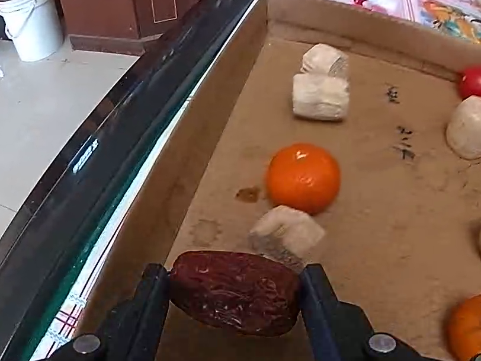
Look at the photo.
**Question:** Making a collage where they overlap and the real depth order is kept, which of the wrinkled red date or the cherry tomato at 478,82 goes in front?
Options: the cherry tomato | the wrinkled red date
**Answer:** the wrinkled red date

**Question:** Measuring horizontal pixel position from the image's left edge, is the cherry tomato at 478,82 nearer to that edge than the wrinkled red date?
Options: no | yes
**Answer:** no

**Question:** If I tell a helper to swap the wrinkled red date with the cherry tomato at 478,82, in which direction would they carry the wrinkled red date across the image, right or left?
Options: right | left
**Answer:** right

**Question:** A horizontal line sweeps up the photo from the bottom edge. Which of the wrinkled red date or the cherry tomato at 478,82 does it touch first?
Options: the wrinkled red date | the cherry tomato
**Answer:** the wrinkled red date

